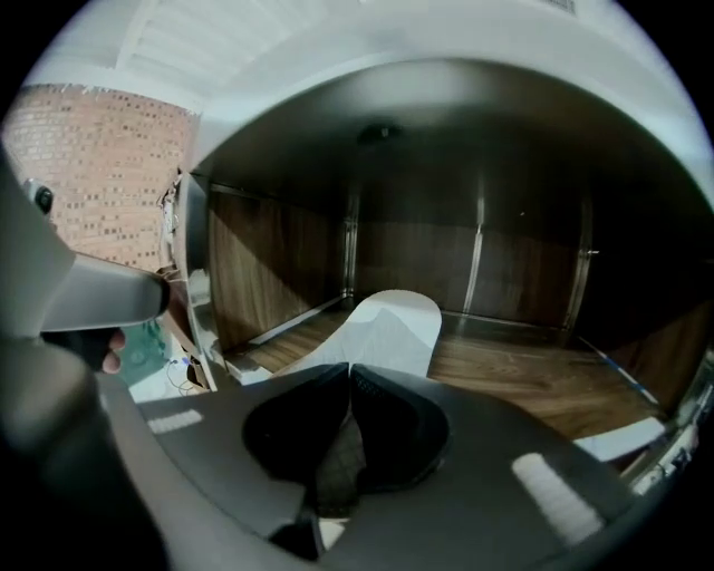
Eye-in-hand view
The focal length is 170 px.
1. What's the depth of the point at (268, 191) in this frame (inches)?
8.4 inches.
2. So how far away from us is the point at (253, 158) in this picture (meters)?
0.121 meters.
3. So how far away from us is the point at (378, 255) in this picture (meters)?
0.500 meters.
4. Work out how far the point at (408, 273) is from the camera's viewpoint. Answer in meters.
0.472 meters.
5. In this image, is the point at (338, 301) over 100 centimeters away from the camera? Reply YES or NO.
NO.
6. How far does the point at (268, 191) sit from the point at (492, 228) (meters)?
0.492 meters.
